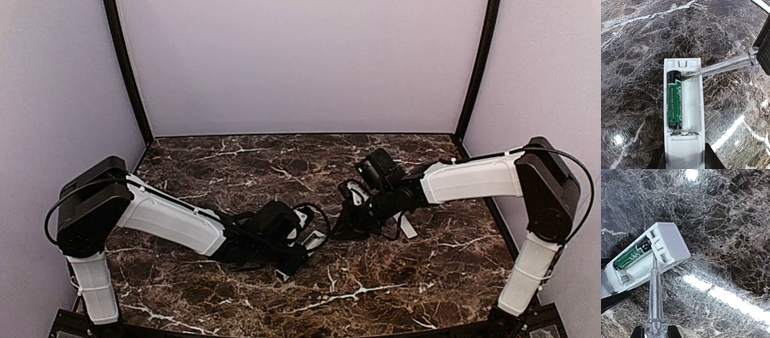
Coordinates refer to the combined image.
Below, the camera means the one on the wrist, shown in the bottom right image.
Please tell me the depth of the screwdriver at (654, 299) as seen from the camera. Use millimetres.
103 mm
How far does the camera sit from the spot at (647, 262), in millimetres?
136 mm
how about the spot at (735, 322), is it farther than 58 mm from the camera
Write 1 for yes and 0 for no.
1
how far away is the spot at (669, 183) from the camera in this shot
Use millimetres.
133 mm
